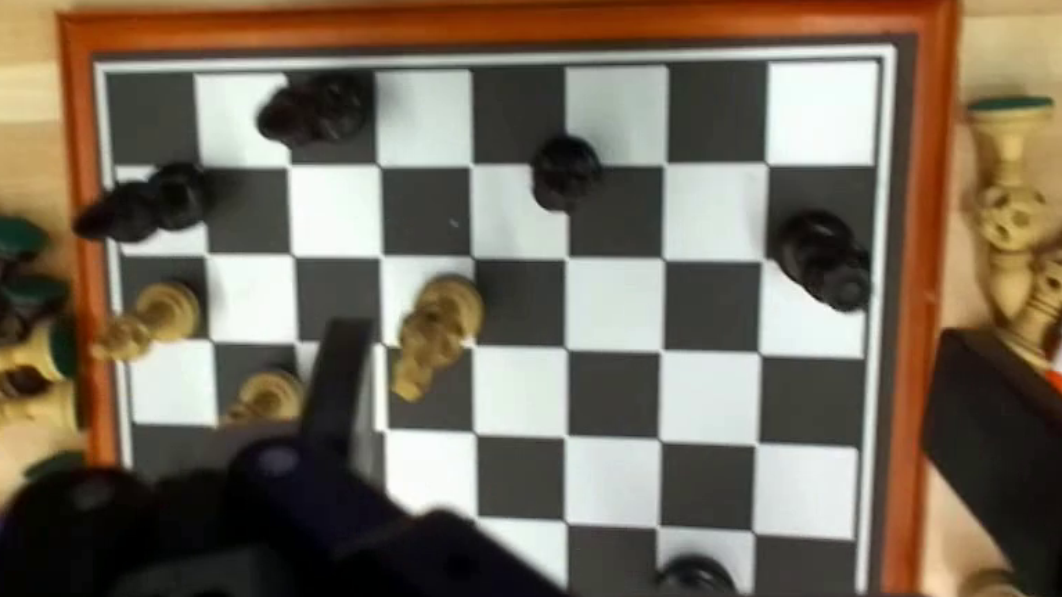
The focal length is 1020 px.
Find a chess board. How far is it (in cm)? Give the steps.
Location: (669, 413)
Endpoints: (80, 317), (935, 291)
Size in pixels = √((935 - 80)² + (317 - 291)²) = 855 px
True size ≈ 37.4 cm
Distance = focal length × true size / size in pixels = 1020 × 37.4 / 855 = 44.6 cm
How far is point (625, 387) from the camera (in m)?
0.43
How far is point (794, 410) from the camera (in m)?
0.42
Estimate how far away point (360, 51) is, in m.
0.43
